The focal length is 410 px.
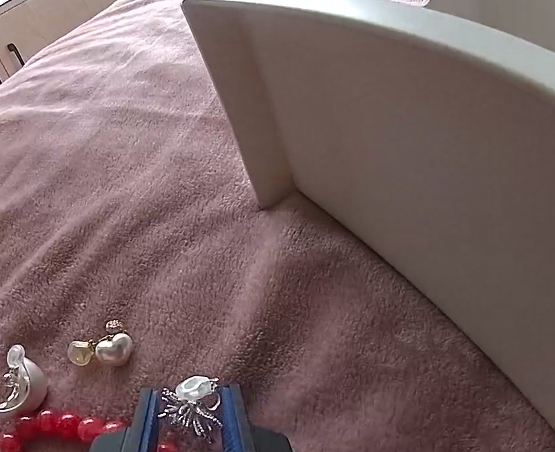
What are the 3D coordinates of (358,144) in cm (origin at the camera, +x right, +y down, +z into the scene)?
(2.4, -2.3, 11.5)

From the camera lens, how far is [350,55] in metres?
0.086

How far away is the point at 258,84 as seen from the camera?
140 mm

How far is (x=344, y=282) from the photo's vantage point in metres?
0.145

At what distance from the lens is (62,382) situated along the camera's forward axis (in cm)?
13.1

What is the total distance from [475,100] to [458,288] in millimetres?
67

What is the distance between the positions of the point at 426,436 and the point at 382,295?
0.167 feet

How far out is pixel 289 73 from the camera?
0.386 feet

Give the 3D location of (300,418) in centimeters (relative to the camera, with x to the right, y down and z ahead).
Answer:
(0.9, 5.6, 11.3)

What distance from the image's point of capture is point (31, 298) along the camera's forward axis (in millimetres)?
155

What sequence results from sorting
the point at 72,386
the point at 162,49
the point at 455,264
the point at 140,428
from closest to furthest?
the point at 140,428 < the point at 455,264 < the point at 72,386 < the point at 162,49

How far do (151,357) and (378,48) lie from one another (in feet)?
0.390

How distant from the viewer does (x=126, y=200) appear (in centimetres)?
18.4

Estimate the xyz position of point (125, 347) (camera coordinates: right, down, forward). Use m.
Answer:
(-0.054, 0.043, 0.134)

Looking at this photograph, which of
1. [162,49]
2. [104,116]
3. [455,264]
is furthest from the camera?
[162,49]

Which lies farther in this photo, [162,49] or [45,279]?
[162,49]

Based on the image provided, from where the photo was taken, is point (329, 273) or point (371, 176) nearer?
point (371, 176)

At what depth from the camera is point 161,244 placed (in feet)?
0.550

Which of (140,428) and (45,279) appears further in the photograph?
(45,279)

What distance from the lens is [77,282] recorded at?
0.159 m

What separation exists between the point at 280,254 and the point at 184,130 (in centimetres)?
10.4

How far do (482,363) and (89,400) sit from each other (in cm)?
13.7

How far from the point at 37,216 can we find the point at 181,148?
0.085 m
